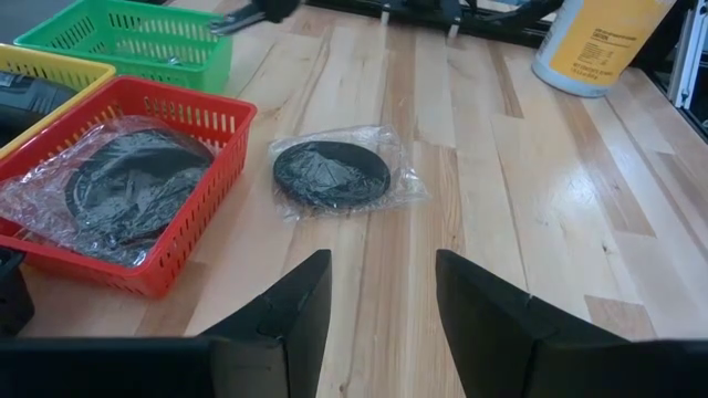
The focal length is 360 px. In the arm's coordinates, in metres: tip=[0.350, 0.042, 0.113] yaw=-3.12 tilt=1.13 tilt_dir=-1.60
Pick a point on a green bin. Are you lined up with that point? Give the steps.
Green bin: at (153, 40)
Going straight down, the gripper lands at: (351, 393)
Error right in the image: about -0.223 m
Error up in the image: about 0.327 m
Image right, in the arm's axes = (cos(yaw), sin(yaw)) = (cos(-3.12), sin(-3.12)) = (-1.000, -0.022)
Image up, in the arm's axes = (-sin(yaw), cos(yaw)) = (0.022, -1.000)
Move = error right * image right + error up * image up = -0.223 * (-1.000, -0.022) + 0.327 * (0.022, -1.000) = (0.230, -0.322) m
Target = tip + move = (0.350, 0.042) + (0.230, -0.322) = (0.580, -0.280) m
Distance to move = sqrt(0.230^2 + (-0.322)^2) = 0.396 m
Lined up (within 0.02 m)? 0.396 >= 0.02, so no
